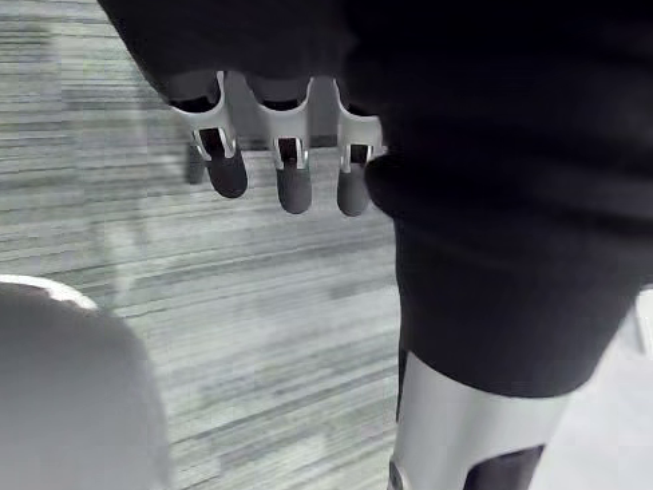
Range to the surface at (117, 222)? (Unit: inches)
about 23.6 in
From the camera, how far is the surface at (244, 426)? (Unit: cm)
about 61.6 cm
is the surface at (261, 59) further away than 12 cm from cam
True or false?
false
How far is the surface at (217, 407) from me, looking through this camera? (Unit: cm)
about 60.6 cm
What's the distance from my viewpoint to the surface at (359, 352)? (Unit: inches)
about 28.2 in
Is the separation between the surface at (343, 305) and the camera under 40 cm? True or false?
false
